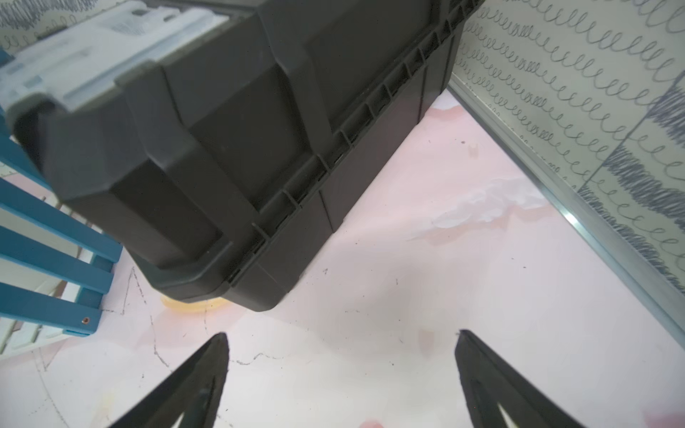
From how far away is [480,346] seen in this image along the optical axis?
81 mm

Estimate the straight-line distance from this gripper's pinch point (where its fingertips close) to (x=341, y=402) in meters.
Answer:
0.116

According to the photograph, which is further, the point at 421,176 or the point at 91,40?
the point at 421,176

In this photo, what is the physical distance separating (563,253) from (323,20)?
0.840 feet

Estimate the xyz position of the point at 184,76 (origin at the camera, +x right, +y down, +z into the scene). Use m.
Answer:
(-0.064, -0.051, 0.099)

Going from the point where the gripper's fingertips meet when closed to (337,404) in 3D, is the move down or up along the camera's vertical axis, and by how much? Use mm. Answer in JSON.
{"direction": "down", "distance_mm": 84}

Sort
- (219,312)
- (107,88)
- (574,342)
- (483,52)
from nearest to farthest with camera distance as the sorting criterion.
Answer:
(107,88), (574,342), (219,312), (483,52)

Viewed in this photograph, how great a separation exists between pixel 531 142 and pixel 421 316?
29.0 cm

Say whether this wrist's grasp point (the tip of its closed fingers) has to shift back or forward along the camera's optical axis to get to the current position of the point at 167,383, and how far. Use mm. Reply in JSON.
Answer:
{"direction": "back", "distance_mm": 27}

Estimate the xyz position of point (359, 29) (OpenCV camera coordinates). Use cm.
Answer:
(1.3, -10.7, 15.3)

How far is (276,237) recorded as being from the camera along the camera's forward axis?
138 millimetres

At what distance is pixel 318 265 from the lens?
23.6 cm

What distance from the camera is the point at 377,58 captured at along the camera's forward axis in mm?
179

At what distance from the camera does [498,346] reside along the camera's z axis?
0.180 meters

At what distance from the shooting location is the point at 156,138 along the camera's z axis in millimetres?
92

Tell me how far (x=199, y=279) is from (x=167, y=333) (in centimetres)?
15.9

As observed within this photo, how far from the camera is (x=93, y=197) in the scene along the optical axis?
8.8 centimetres

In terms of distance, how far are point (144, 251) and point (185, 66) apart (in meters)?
0.079

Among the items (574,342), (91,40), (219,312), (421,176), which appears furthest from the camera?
(421,176)

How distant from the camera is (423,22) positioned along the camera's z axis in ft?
0.701

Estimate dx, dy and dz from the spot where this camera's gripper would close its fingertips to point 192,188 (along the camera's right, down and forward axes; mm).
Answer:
(-63, -59, 6)

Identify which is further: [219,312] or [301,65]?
[219,312]

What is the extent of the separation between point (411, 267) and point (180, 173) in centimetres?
19.2

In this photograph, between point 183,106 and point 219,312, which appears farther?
point 219,312

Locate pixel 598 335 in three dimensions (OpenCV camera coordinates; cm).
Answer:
(18.9, 8.6, 17.4)

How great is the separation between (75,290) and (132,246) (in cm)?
22.9

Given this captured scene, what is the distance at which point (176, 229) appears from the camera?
0.108 metres
